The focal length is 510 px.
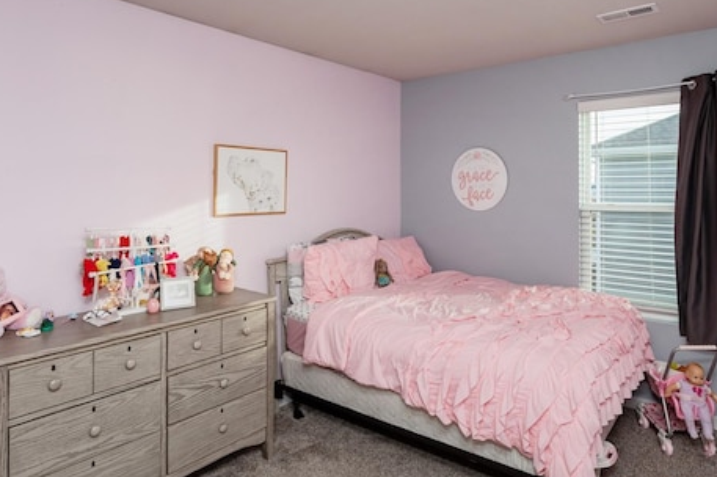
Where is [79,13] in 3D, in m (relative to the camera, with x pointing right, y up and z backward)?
(-1.36, 1.11, -2.57)

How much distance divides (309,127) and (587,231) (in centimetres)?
219

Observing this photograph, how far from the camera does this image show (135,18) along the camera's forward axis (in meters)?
2.78

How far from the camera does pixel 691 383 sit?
111 inches

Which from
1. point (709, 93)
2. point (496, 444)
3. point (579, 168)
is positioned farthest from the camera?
point (579, 168)

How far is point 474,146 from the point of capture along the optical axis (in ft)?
13.4

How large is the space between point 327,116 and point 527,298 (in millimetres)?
2001

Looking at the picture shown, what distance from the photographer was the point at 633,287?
3.42 meters

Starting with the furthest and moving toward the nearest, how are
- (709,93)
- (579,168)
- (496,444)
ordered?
(579,168) > (709,93) > (496,444)

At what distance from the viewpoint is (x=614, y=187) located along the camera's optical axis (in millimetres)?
3442

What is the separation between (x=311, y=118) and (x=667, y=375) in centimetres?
290

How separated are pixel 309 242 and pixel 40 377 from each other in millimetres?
1985

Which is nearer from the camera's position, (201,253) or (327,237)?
(201,253)

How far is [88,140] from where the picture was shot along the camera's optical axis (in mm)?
2659

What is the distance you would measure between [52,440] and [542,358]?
79.5 inches

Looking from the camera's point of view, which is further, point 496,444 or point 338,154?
point 338,154

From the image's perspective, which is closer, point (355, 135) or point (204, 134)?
point (204, 134)

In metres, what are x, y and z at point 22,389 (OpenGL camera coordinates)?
(-1.24, -0.56, -2.06)

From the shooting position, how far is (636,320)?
2.96 metres

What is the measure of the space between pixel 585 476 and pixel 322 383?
5.34 feet

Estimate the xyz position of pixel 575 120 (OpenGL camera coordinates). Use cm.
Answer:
(157, 86, -350)

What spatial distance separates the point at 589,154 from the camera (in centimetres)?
353

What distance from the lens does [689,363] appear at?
10.0 ft
